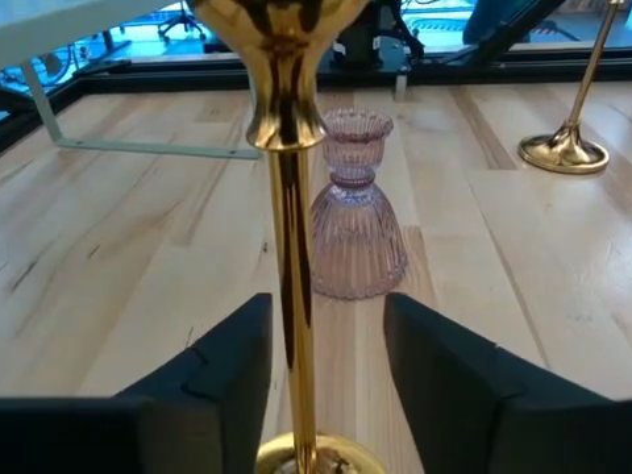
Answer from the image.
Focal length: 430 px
How much approach distance remains between the fingertips and the tall gold holder near (562, 153)? (in centimeters) Just the number. -> 25.4
In the wrist cam, what up/down offset separates the end effector's pointing axis from the gold stem near (287, 162)? (in centimeters) -> 4.3 up
Relative to my gripper, is the tall gold holder near (562, 153) on the left or the right? -> right
How far left/right must the TCP travel to sit in line with the gold stem near (287, 162)? (in centimeters) -> 1.1 left
What's the depth to the gold stem near (287, 162)? (in centimeters) Just the number. -> 7.0
In the end effector frame, what up/down move lines me up with the tall gold holder near (562, 153)? (in centimeters) -> 0.5 up
